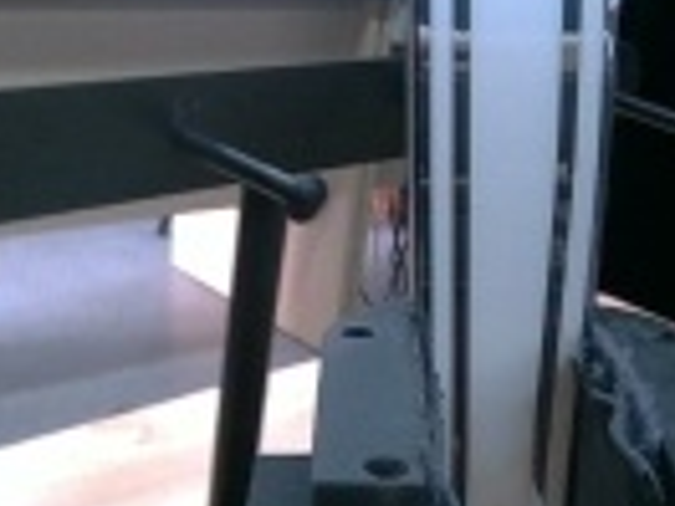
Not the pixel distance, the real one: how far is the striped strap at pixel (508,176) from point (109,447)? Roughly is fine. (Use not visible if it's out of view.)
15 inches
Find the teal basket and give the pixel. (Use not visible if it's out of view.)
not visible
